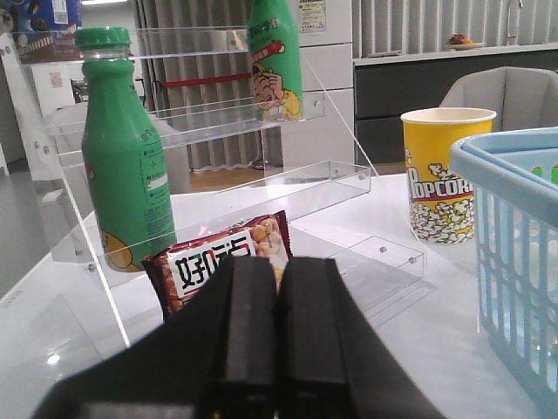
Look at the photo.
Q: Can the camera see the basket right now? (yes/no)
A: yes
